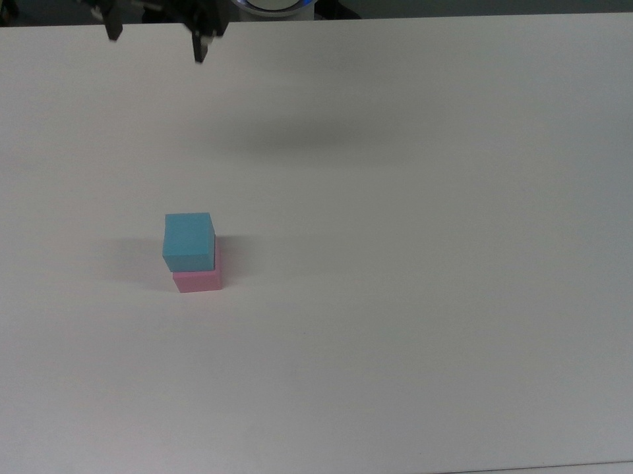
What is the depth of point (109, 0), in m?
0.552
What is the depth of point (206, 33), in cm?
57.1
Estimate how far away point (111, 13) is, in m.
0.583
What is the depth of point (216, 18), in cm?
54.6
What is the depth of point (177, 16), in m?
0.548
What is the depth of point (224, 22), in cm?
56.6
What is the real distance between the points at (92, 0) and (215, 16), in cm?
12.7
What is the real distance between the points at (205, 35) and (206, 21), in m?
0.024
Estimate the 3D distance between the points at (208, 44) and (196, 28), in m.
0.032
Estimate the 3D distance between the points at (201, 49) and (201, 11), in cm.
3.7
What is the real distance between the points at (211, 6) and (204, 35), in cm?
4.4
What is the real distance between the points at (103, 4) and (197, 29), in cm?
9.4
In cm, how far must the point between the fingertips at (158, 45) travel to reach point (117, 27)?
4.4
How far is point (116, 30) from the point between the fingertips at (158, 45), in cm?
4.4
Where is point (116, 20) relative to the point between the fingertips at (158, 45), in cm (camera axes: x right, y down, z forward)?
-4.0, -2.1, -1.1
